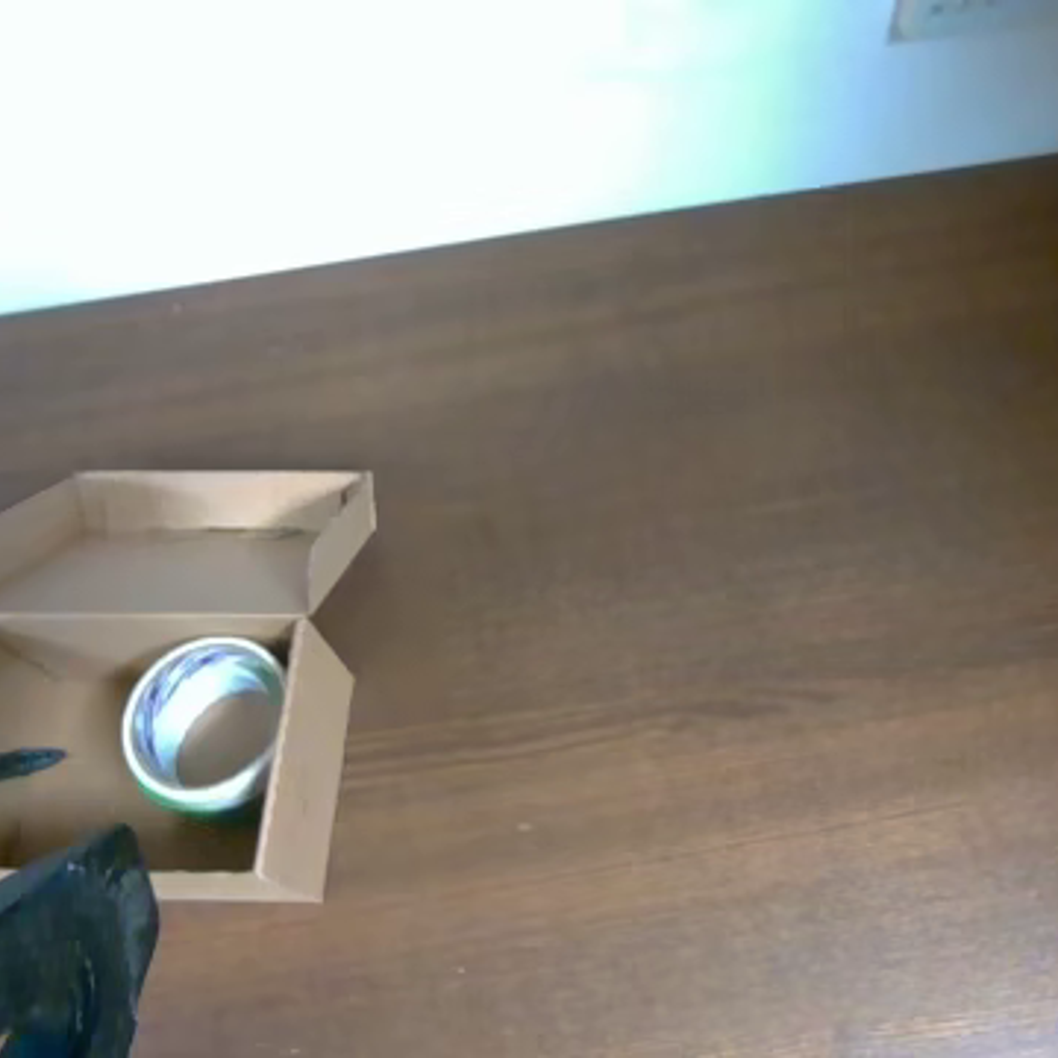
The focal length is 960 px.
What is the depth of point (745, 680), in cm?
59.0
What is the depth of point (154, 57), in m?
0.586
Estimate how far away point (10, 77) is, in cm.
57.9
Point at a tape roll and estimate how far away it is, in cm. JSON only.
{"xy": [204, 709], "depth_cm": 57.1}
